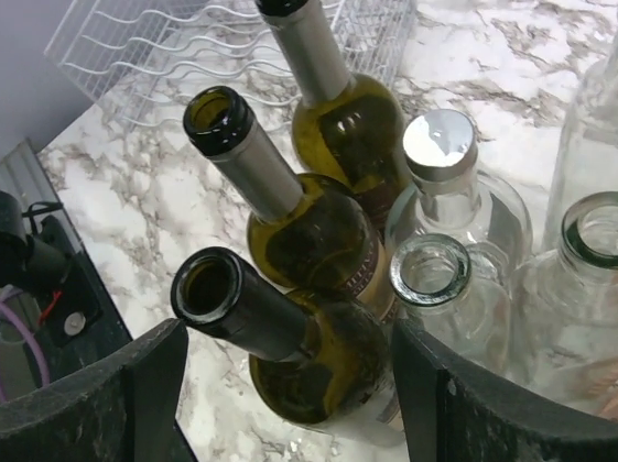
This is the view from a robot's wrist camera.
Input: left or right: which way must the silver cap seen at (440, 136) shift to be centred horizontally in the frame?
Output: Left
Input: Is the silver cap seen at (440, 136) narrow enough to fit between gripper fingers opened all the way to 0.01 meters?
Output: Nope
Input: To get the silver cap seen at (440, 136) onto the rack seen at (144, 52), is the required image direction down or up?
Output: Up
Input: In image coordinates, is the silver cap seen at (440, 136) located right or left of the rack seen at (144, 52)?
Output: Right
